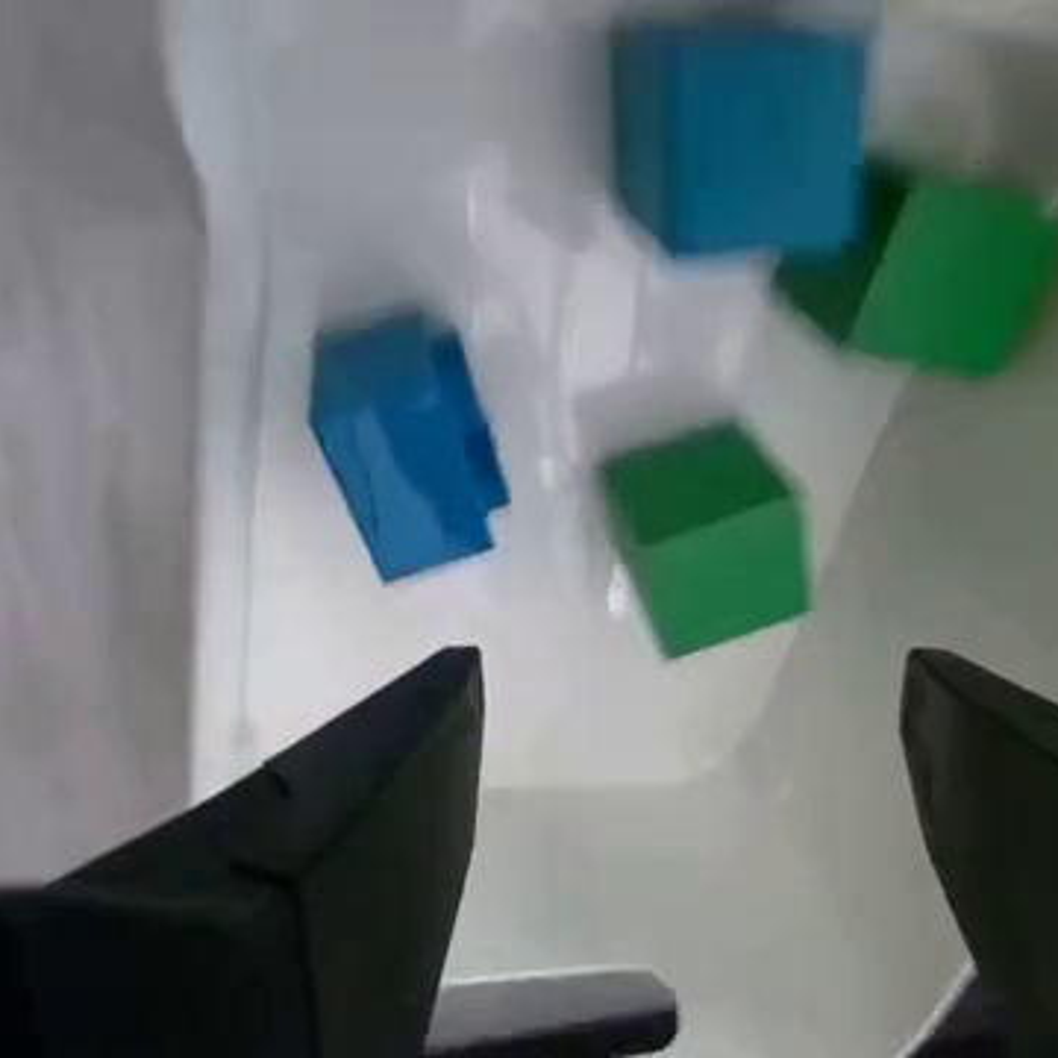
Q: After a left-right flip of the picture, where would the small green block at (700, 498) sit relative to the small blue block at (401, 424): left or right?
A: Left
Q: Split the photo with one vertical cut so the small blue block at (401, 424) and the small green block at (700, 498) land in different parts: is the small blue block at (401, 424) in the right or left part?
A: Left
